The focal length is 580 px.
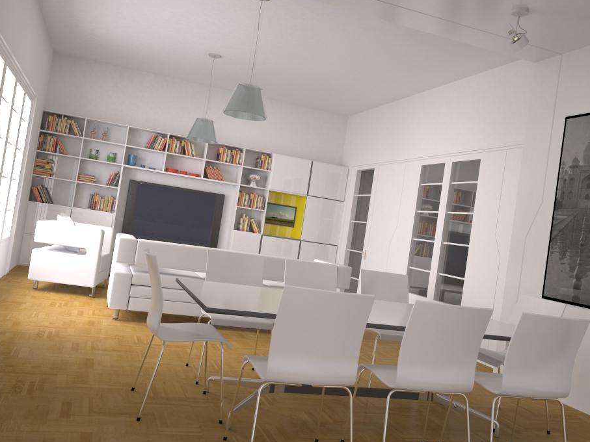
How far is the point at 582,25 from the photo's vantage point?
16.5ft

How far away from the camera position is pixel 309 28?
6613 millimetres

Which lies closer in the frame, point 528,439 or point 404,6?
point 528,439

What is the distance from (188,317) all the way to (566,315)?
3956 mm

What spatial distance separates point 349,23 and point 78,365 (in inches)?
173

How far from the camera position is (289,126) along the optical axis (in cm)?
1078

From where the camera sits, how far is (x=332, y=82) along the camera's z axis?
28.9 ft

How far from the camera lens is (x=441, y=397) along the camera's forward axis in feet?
13.5

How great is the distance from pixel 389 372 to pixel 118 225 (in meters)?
7.44

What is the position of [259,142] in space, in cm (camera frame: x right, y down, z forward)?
(-65, -146, 1060)

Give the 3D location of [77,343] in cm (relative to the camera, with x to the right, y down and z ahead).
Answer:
(-179, 101, 473)

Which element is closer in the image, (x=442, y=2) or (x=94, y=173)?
(x=442, y=2)

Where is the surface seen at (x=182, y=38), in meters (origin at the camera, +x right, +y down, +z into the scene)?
(-1.51, -2.45, 7.65)

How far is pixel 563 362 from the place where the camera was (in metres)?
3.30

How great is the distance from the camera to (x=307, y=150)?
10908 millimetres

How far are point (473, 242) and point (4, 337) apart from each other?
512 centimetres

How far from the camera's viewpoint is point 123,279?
5852 mm

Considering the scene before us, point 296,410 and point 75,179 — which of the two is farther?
point 75,179

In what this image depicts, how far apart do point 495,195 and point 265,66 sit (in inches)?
150

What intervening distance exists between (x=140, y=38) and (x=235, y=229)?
12.5 feet

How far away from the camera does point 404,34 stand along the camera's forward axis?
20.9 ft

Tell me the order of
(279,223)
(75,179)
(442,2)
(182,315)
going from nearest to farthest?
(442,2) < (182,315) < (75,179) < (279,223)

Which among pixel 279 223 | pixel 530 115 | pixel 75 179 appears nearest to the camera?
pixel 530 115
